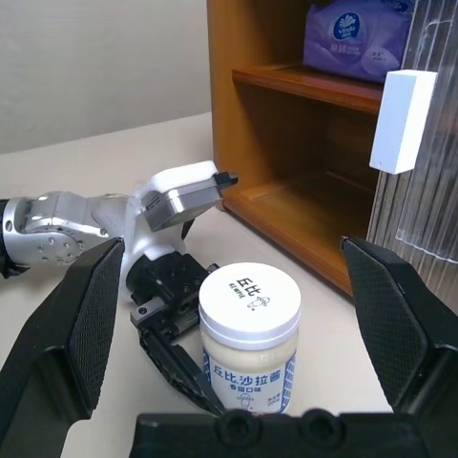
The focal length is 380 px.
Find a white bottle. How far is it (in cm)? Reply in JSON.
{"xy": [249, 300], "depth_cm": 19.9}
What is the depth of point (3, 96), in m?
0.821
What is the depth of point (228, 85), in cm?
37.0
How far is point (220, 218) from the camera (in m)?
0.453
